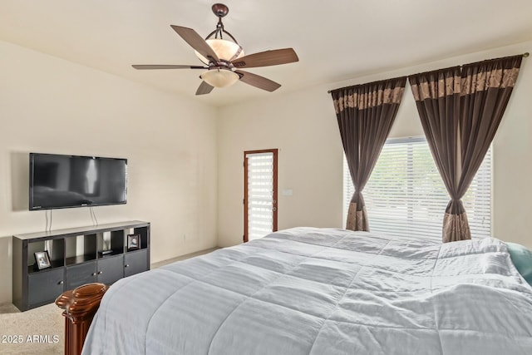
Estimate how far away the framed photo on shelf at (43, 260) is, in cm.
310.0
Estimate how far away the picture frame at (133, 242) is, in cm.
399.6
